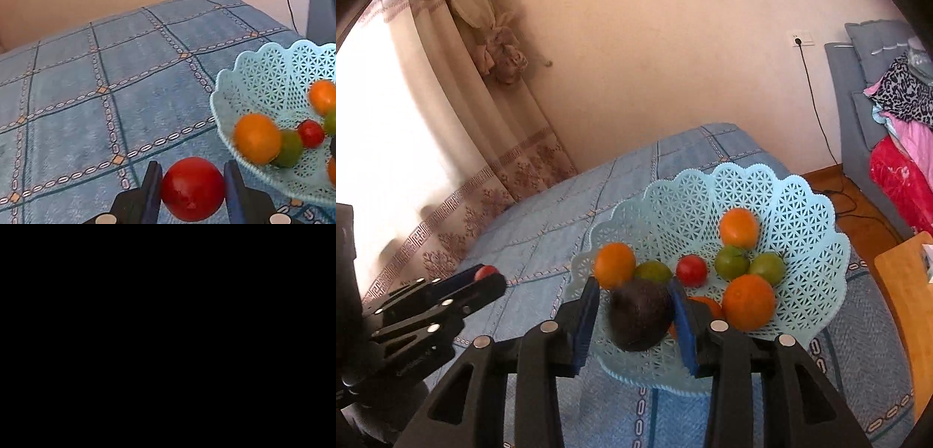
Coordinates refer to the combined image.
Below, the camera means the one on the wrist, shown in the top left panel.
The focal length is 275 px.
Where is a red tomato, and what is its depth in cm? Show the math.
Location: (192, 189)
Opposite edges: (166, 207), (220, 171)
Span in pixels = sqrt((220 - 166)^2 + (207 - 171)^2) = 65 px
Actual span ≈ 2.8 cm
Distance from the camera = focal length * actual span / span in pixels = 275 * 2.8 / 65 = 11.8 cm
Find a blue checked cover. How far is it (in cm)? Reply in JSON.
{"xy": [38, 116], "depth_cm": 33.2}
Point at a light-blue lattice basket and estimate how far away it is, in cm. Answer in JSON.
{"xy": [265, 72], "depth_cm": 29.9}
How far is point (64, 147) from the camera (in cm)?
28.8
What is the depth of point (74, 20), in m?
1.126
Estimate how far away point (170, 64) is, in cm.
38.8
